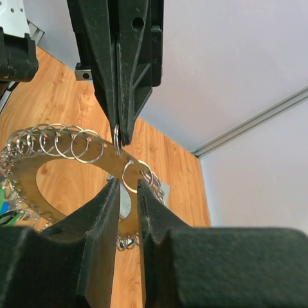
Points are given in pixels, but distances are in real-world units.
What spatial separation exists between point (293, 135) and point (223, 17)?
0.433 metres

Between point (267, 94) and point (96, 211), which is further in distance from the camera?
point (267, 94)

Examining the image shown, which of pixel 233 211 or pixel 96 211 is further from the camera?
pixel 233 211

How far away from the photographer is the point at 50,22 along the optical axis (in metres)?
0.660

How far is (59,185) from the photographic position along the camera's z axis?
493 millimetres

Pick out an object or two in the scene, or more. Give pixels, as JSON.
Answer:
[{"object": "keyring", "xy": [22, 174]}]

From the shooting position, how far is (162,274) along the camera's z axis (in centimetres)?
4.3

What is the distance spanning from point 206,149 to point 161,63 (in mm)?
865

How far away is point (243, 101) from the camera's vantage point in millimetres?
885

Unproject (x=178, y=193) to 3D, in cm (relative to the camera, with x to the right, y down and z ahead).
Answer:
(7.7, 12.5, 80.6)

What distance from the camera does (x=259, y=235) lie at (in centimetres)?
3.4

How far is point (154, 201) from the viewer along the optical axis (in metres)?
0.106

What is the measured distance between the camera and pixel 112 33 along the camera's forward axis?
0.568 ft

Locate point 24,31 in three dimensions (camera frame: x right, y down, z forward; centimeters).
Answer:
(-21.1, -20.0, 38.9)

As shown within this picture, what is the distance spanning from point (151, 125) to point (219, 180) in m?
0.331

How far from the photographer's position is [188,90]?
0.842 m

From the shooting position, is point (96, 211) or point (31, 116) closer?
point (96, 211)

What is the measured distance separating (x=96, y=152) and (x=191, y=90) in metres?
0.724
